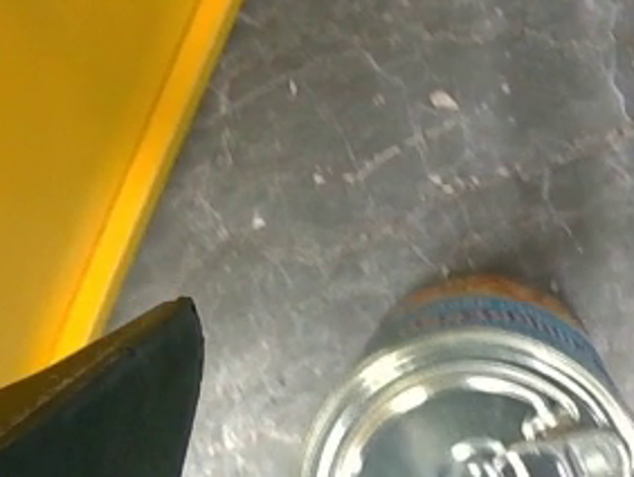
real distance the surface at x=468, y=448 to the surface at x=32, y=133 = 13.2 centimetres
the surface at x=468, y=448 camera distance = 19.7 centimetres
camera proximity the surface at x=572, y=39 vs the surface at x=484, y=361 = The surface at x=484, y=361
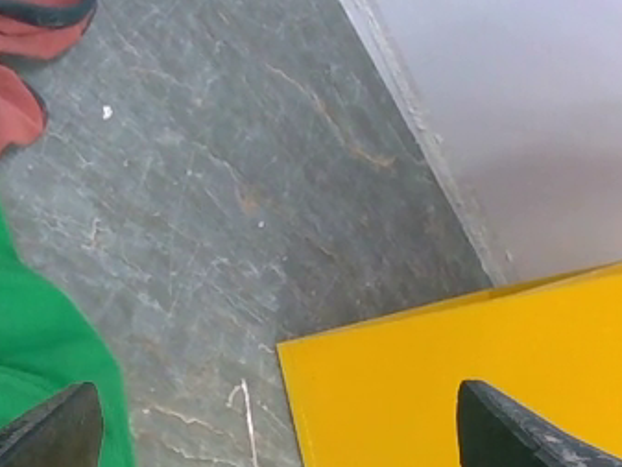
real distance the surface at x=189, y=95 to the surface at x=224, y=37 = 7.3 centimetres
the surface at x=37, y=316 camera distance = 36.2 centimetres
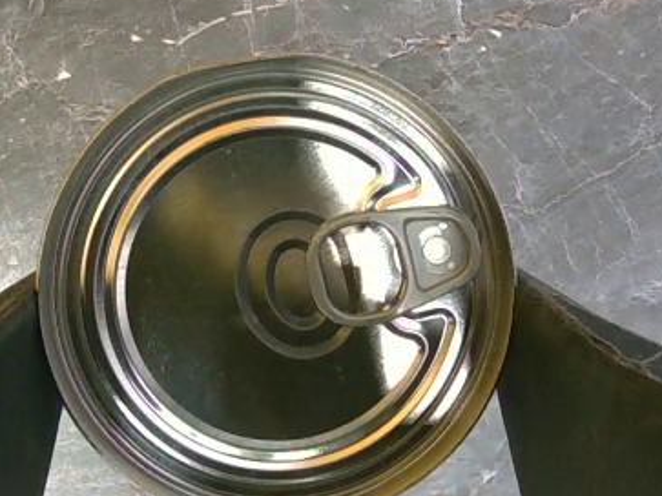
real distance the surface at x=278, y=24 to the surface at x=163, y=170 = 12.4 centimetres
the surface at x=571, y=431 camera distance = 11.0 centimetres
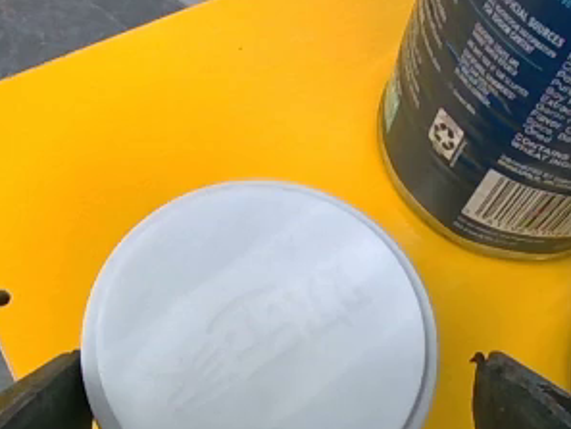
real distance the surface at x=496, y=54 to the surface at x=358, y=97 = 8.8 centimetres
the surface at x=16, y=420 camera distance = 10.6 centimetres
